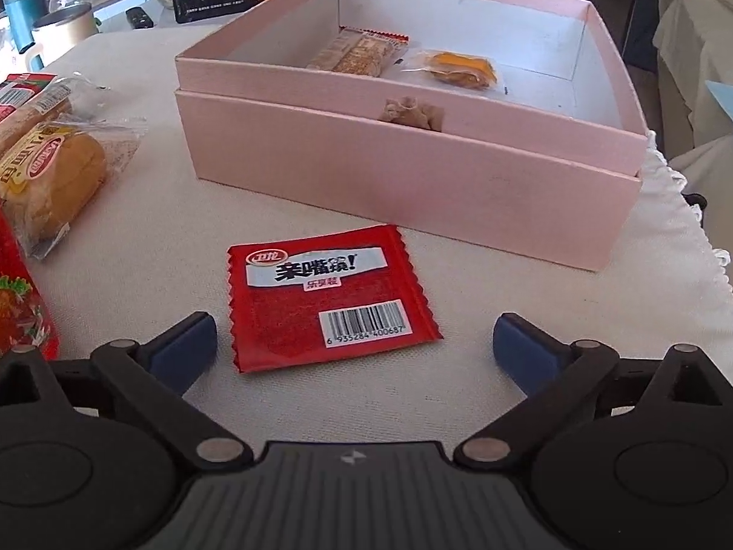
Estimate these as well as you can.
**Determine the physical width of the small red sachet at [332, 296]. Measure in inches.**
2.9 in

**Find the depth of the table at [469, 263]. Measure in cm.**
18.3 cm

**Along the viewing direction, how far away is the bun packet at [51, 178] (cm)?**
18.4 cm

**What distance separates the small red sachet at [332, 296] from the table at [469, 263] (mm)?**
59 mm

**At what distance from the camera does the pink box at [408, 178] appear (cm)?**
18.2 cm

